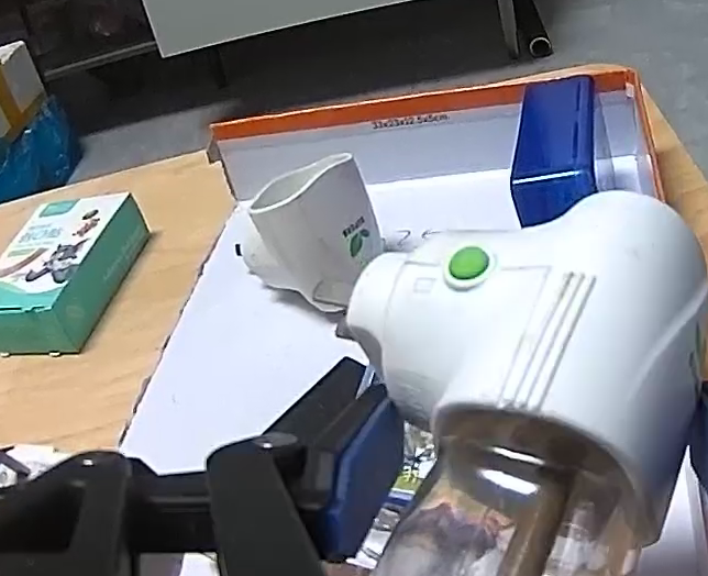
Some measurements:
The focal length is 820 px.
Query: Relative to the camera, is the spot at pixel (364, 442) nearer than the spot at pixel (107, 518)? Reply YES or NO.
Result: NO.
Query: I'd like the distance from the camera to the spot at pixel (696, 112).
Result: 110.9 cm.
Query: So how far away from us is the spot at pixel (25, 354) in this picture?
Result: 40.1 cm.
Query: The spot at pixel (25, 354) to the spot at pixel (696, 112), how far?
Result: 101.9 cm.
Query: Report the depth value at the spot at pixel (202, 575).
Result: 26.4 cm.
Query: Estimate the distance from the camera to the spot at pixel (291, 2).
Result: 125.7 cm.
